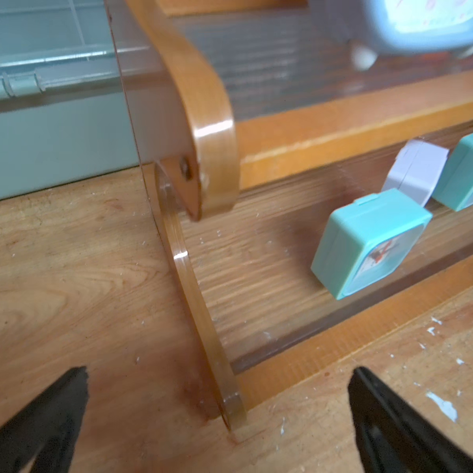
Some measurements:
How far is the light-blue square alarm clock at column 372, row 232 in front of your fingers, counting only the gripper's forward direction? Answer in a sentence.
Depth-wise, along the approach, the light-blue square alarm clock at column 372, row 232 lies in front of the fingers by 3.1 inches.

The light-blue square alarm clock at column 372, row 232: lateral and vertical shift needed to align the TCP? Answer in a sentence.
In the plane perpendicular to the gripper's axis, the tool must move to align with the light-blue square alarm clock at column 372, row 232 by 3.7 inches to the right and 0.6 inches up.

